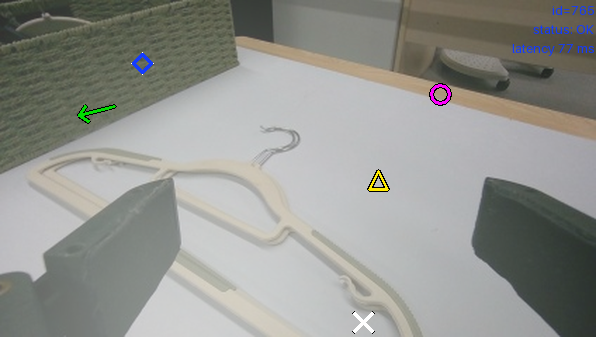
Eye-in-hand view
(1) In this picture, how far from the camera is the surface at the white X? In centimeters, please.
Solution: 20.0 centimetres
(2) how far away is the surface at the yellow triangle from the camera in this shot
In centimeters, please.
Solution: 30.4 centimetres
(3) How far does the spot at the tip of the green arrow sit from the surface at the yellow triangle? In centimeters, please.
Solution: 36.8 centimetres
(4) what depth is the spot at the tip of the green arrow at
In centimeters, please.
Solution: 37.7 centimetres
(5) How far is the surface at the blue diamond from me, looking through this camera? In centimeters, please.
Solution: 41.4 centimetres
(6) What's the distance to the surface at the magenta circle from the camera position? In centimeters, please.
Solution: 46.4 centimetres
